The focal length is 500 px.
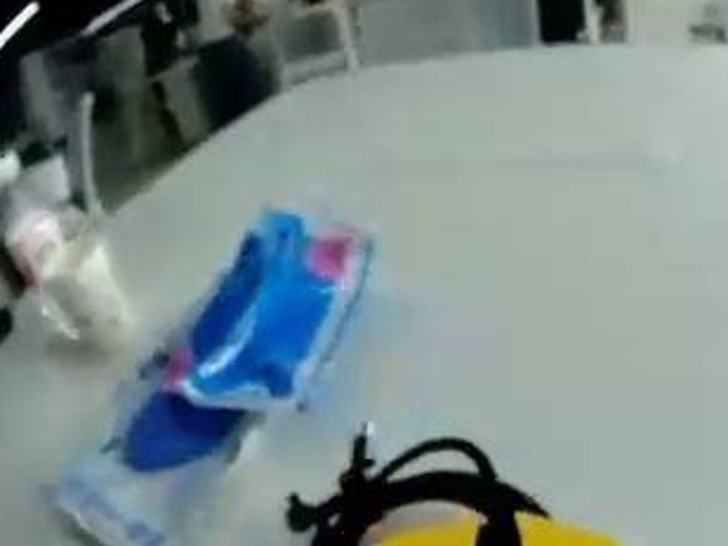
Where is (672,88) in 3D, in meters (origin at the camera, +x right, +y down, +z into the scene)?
(0.389, -0.253, 0.533)

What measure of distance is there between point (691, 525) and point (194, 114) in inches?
163.69

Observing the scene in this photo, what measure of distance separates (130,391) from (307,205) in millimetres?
248

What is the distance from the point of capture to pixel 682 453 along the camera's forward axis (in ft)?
0.55

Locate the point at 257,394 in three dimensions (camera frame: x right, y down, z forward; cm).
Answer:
(-5.4, 5.8, 23.8)

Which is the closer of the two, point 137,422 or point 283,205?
point 137,422

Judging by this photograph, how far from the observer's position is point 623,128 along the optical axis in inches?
17.71

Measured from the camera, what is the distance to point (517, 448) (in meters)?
0.20

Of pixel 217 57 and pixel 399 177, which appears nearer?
pixel 399 177

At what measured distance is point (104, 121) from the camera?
12.702 feet

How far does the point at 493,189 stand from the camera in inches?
15.93

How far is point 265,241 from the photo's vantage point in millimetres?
284

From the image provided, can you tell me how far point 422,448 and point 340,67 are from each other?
9.199ft

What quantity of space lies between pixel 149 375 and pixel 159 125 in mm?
4157

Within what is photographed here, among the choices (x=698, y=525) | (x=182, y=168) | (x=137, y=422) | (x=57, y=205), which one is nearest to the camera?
(x=698, y=525)

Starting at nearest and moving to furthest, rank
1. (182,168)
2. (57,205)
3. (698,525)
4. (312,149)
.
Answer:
(698,525)
(312,149)
(182,168)
(57,205)

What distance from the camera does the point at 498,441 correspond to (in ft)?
0.68

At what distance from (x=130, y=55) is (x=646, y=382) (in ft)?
14.67

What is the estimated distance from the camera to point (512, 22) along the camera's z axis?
3.168 ft

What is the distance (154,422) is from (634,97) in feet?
1.98

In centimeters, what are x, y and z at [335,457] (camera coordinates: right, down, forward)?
(-1.6, 8.6, 22.6)

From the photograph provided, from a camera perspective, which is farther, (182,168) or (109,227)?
(182,168)

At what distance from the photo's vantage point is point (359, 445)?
226mm
